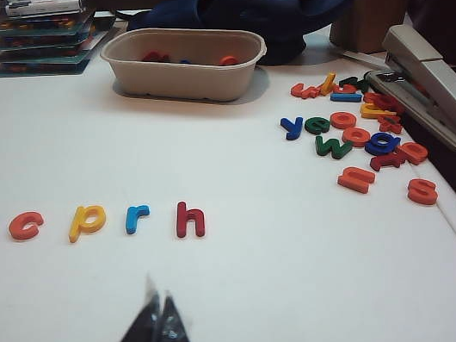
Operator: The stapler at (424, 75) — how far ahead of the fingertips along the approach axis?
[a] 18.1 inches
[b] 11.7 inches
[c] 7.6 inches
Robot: [b]
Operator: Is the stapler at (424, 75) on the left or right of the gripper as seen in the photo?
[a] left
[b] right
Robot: [b]
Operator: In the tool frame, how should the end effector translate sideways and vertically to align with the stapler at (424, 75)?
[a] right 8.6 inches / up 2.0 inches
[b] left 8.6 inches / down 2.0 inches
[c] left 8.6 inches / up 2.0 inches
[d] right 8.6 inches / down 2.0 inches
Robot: [d]
